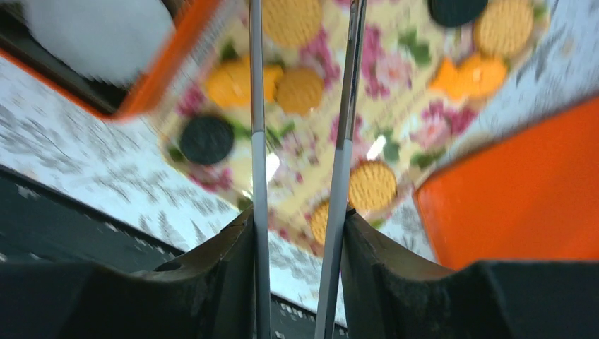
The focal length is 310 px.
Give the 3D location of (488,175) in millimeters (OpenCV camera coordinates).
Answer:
(188, 2, 306)

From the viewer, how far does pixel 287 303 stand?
1.097 ft

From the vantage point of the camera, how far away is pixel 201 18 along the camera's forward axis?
0.751 feet

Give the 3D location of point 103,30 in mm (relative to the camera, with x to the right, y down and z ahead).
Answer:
(-150, -108, 228)

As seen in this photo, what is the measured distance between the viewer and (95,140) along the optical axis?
0.874 feet

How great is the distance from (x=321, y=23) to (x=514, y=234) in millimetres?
300

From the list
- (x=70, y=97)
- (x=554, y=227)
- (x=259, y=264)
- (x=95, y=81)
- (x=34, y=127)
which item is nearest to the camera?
(x=259, y=264)

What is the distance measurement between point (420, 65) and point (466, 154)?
0.101 meters

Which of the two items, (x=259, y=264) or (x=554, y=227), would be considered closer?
(x=259, y=264)

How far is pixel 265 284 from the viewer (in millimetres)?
121

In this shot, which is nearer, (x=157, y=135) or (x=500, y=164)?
(x=157, y=135)

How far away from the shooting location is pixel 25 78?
0.812ft

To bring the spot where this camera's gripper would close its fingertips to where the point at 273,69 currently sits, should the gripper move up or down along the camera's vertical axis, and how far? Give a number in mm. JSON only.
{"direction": "up", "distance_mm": 103}

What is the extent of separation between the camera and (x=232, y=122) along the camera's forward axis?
0.877 ft

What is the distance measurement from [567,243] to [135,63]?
47.1 cm

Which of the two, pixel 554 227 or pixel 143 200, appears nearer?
pixel 143 200

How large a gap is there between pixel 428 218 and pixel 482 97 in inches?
4.98

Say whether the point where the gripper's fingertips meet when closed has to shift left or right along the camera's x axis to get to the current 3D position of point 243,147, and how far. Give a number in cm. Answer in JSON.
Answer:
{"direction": "left", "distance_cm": 5.3}

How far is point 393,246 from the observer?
9.2 cm

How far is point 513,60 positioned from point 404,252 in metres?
0.261

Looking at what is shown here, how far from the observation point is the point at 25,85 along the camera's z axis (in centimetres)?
24.9

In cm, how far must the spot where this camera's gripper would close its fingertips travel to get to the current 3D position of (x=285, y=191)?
14.3

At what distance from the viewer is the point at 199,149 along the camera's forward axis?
261 mm

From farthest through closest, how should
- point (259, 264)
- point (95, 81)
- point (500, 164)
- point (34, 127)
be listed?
1. point (500, 164)
2. point (34, 127)
3. point (95, 81)
4. point (259, 264)

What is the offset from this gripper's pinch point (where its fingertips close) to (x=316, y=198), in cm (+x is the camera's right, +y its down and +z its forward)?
(1.4, 0.7, 14.7)

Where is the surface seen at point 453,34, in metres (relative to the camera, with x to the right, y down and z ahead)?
(0.129, -0.119, 0.260)

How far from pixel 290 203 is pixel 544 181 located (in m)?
0.263
